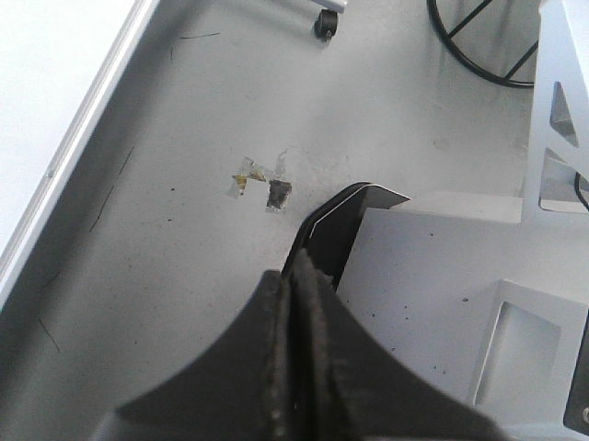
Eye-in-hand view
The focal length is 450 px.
- How far is point (125, 306) to point (217, 244)?
A: 21.8 centimetres
B: 91.1 centimetres
C: 44.6 centimetres
D: 186.1 centimetres
- A
- Which is nearer to us in this shot, point (490, 36) or point (133, 339)?
A: point (490, 36)
B: point (133, 339)
- B
- need distance point (294, 198) to point (526, 37)
A: 179.2 centimetres
B: 72.1 centimetres
C: 113.7 centimetres
D: 45.7 centimetres
- B
- Depth to point (135, 85), please.
A: 195.1 centimetres
B: 98.2 centimetres
C: 770.1 centimetres
D: 387.6 centimetres
- B
- What's the range from the camera to point (526, 37)?
A: 113.6 centimetres
B: 204.6 centimetres
C: 368.5 centimetres
- A
- How far does point (125, 306) lie from the point of view of this shot?
A: 91.6 centimetres
B: 42.6 centimetres
C: 62.5 centimetres
D: 134.4 centimetres
- A
